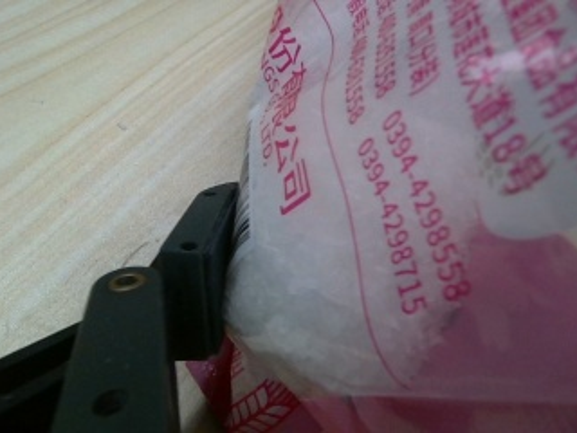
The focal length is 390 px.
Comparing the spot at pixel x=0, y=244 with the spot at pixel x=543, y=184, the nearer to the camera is the spot at pixel x=543, y=184.
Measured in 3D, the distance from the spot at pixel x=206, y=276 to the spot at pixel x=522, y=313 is 50 mm.
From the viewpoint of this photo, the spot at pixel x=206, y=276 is 72 mm away.
